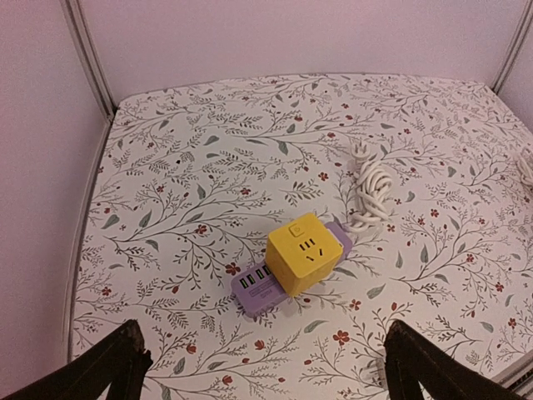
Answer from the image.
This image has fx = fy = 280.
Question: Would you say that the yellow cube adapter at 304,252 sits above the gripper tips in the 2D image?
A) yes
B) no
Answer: A

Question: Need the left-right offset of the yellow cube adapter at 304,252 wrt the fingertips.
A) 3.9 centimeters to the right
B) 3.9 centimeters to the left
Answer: A

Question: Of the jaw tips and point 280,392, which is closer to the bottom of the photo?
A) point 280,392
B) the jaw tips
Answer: A

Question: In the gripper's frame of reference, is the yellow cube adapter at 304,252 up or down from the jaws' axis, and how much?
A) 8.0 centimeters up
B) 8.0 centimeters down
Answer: B

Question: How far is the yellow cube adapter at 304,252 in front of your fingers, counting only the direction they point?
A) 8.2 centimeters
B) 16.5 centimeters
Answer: B

